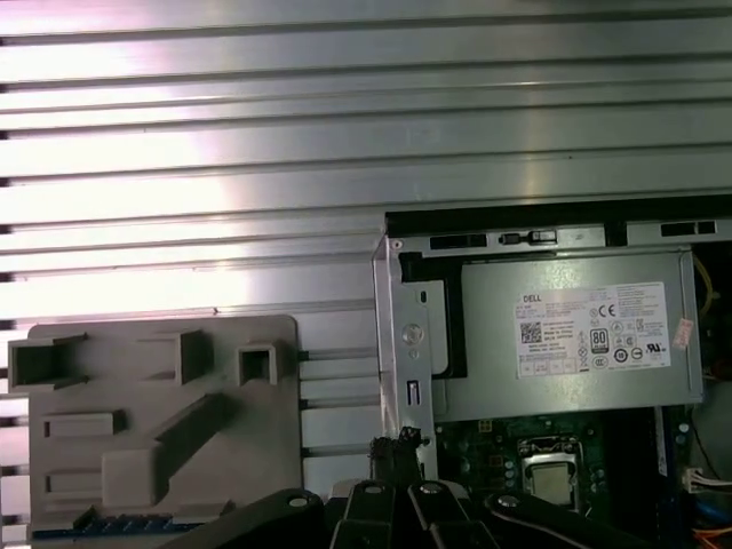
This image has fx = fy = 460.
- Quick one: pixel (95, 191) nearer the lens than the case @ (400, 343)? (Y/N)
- N
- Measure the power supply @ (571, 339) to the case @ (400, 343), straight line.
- 8.7 centimeters
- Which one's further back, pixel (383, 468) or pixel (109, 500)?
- pixel (109, 500)
